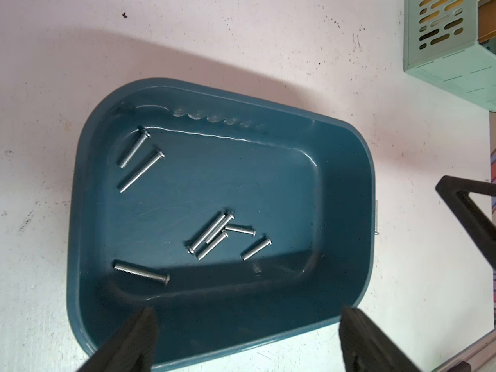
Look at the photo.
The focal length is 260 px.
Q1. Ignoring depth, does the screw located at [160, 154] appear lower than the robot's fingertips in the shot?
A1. no

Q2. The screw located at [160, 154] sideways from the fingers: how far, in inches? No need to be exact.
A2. 3 inches to the left

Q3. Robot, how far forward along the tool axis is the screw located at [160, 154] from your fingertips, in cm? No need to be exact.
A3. 14 centimeters

